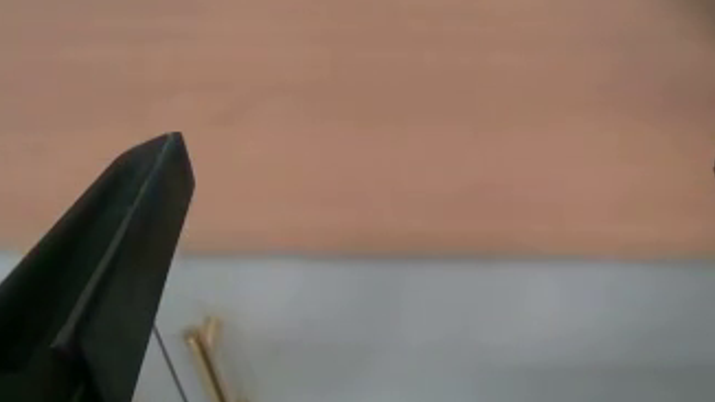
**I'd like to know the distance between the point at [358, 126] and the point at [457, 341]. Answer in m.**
My estimate is 0.133 metres.

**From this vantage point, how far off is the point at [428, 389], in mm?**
Its depth is about 451 millimetres.

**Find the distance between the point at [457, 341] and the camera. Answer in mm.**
Close to 406 millimetres.

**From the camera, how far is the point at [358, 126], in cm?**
39.3 centimetres or so.

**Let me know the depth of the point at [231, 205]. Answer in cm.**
The point at [231, 205] sits about 35.5 centimetres away.

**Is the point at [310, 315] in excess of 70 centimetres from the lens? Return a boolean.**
false

